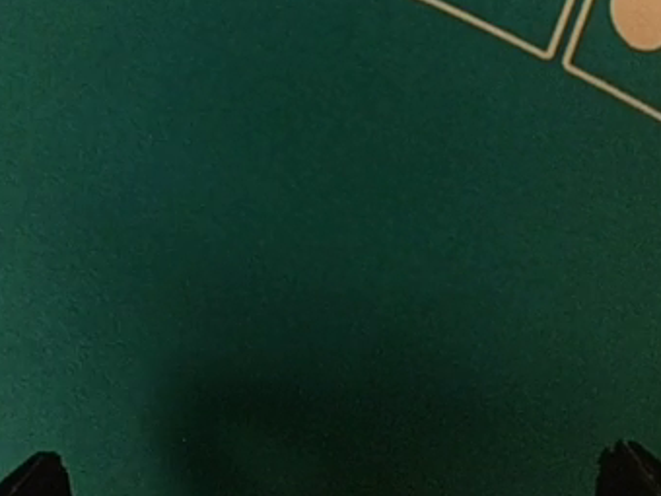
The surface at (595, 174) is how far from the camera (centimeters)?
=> 12.8 cm
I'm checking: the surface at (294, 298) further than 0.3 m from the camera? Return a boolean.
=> false
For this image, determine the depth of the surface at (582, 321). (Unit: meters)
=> 0.127 m
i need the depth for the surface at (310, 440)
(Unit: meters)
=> 0.125 m
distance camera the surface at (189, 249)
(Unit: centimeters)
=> 12.6 cm
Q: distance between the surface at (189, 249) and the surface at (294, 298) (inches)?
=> 0.9 in
